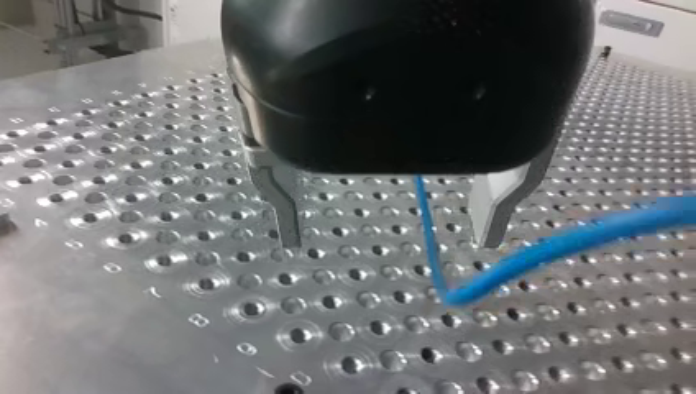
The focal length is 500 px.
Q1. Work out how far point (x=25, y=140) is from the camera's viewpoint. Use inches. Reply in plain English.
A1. Approximately 9.4 inches.

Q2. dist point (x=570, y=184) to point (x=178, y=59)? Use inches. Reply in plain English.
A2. 11.0 inches

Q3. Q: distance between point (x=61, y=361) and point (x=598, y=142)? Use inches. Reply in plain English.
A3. Around 13.9 inches, point to point.

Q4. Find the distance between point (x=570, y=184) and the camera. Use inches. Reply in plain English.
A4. 11.7 inches or so.

